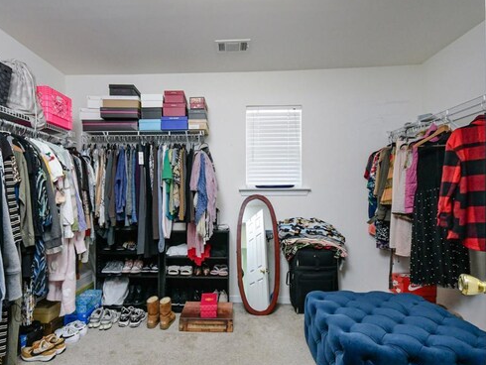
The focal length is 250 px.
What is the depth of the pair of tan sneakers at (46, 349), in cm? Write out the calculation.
Opposite edges: (23, 360), (64, 338)
Real span ≈ 33.0 cm
Span in the image = sqrt((64 - 23)^2 + (360 - 338)^2) = 47 px
Distance = focal length * real span / span in the image = 250 * 33.0 / 47 = 175.5 cm
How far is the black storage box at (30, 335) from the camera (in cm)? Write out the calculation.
Opposite edges: (18, 339), (42, 329)
Real span ≈ 19.4 cm
Span in the image = sqrt((42 - 18)^2 + (339 - 329)^2) = 26 px
Distance = focal length * real span / span in the image = 250 * 19.4 / 26 = 186.5 cm
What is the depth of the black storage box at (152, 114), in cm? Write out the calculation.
Opposite edges: (140, 113), (161, 113)
Real span ≈ 20.3 cm
Span in the image = 161 - 140 = 21 px
Distance = focal length * real span / span in the image = 250 * 20.3 / 21 = 241.7 cm
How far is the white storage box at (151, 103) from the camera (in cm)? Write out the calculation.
Opposite edges: (141, 103), (162, 103)
Real span ≈ 20.5 cm
Span in the image = 162 - 141 = 21 px
Distance = focal length * real span / span in the image = 250 * 20.5 / 21 = 244.0 cm
